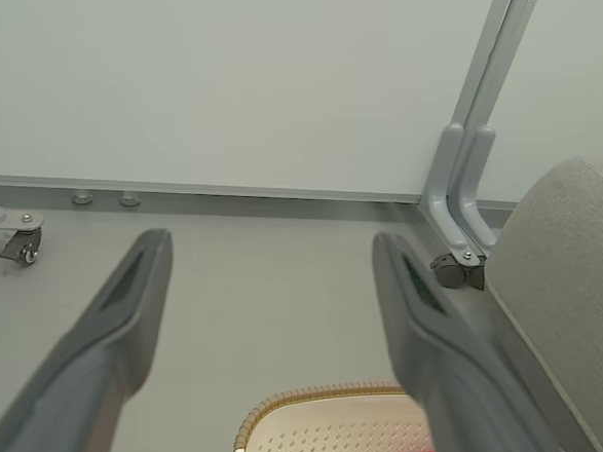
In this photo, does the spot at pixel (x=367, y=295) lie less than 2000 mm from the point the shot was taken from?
yes
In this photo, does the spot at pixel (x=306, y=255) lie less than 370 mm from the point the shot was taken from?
no
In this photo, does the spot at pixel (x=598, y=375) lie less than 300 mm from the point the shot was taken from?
no
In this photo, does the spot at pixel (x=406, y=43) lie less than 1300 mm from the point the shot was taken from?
yes
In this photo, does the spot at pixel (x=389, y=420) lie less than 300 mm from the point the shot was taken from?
no
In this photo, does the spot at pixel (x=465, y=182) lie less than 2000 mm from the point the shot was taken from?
yes
